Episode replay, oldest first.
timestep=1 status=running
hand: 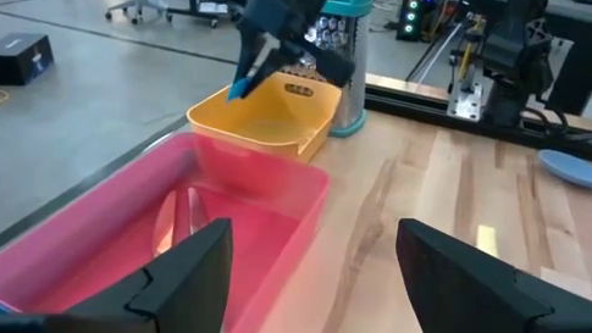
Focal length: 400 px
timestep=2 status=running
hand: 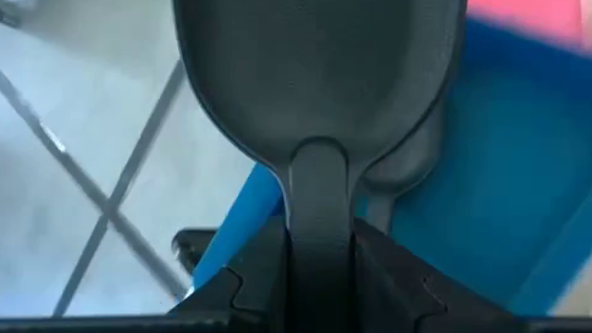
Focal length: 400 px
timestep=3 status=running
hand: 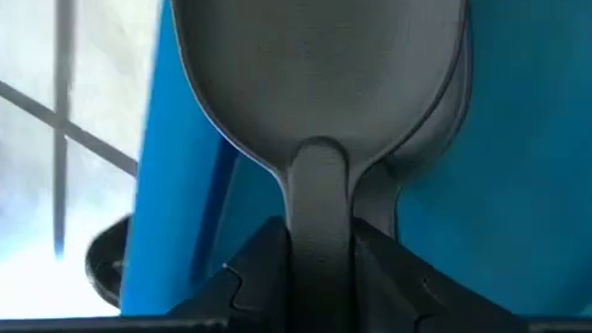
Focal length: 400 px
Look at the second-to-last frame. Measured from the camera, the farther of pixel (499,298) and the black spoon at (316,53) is pixel (499,298).
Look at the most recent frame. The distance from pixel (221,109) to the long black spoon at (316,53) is 3 cm.
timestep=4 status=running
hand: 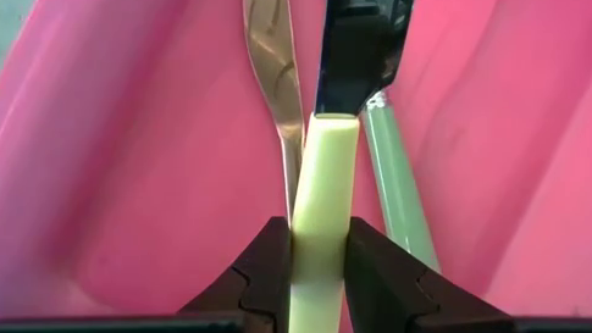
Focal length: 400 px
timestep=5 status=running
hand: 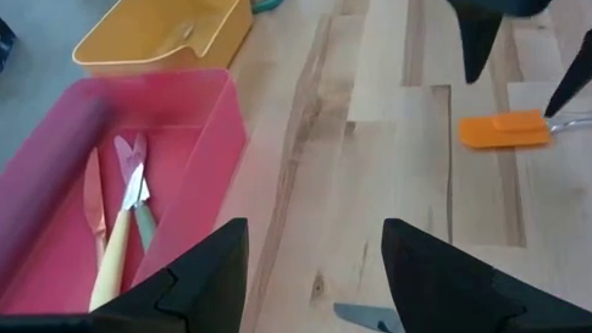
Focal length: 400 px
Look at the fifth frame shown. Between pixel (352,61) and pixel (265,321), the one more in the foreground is pixel (265,321).
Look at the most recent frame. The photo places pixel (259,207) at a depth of 32 cm.
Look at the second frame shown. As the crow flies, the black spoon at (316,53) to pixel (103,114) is 195 cm.
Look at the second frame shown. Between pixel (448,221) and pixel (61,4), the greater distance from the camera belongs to pixel (61,4).
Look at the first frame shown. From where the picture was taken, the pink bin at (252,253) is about 39 cm away.
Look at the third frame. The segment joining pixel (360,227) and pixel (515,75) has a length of 9 cm.
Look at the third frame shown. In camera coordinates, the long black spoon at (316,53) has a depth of 10 cm.
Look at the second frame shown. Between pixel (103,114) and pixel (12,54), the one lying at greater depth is pixel (12,54).
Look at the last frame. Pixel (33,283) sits 32 cm from the camera.
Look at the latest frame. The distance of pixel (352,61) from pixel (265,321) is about 27 cm.
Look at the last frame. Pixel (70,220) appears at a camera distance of 36 cm.
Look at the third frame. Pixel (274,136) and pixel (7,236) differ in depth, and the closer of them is pixel (274,136).
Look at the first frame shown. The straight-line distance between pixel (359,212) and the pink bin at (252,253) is 14 cm.
